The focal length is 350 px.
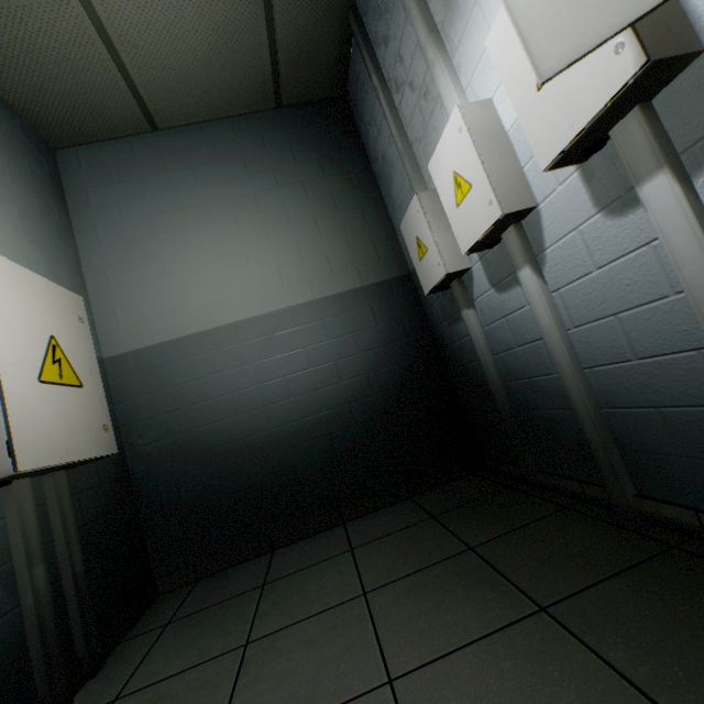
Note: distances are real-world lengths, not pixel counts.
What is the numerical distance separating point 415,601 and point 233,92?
3430 millimetres

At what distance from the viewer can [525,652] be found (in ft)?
3.08

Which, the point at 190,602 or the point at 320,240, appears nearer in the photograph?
the point at 190,602

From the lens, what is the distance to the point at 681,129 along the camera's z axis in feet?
2.91

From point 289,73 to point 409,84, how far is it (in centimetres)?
120

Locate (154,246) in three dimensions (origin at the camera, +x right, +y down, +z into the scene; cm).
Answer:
(-149, -79, 266)

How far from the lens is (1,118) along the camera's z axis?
2166mm

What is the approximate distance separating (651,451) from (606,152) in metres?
1.01

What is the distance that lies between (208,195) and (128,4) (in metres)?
1.08

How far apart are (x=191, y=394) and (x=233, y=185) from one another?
66.0 inches

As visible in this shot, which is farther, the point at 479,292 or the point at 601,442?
the point at 479,292

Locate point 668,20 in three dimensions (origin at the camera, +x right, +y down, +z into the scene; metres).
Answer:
(0.72, -0.76, 0.80)

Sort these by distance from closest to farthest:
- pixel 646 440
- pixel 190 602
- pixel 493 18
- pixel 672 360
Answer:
pixel 672 360 → pixel 646 440 → pixel 493 18 → pixel 190 602

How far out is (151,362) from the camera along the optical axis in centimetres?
251

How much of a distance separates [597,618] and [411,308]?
6.99ft

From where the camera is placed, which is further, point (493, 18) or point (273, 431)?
point (273, 431)

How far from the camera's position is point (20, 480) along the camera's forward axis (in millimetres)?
1465

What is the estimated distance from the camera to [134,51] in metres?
2.22

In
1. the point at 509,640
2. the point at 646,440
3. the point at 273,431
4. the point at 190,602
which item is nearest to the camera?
the point at 509,640

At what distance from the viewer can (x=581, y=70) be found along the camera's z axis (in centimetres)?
92

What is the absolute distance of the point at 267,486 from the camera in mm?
2447

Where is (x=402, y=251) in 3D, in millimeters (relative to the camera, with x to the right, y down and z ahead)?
(409, -822, 2875)

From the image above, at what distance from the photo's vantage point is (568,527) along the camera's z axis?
1469 millimetres
